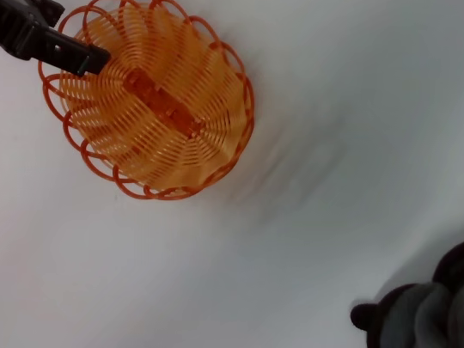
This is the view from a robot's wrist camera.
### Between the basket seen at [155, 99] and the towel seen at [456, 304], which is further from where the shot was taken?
The basket

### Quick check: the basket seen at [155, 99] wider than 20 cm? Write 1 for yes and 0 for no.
0

